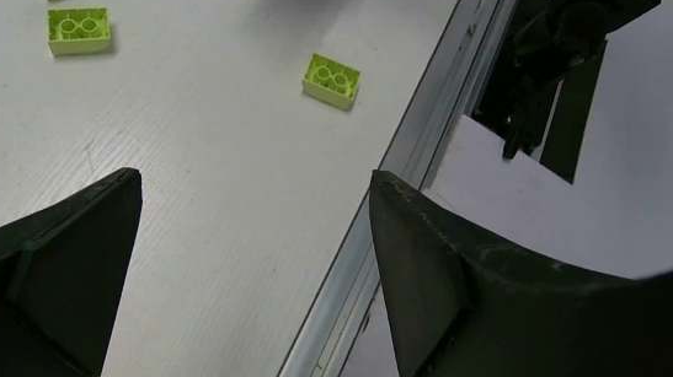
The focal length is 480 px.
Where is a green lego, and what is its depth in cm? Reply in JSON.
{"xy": [330, 81], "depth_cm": 42.4}
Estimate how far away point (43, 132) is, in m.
0.370
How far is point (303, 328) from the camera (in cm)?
35.5
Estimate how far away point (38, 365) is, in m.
0.087
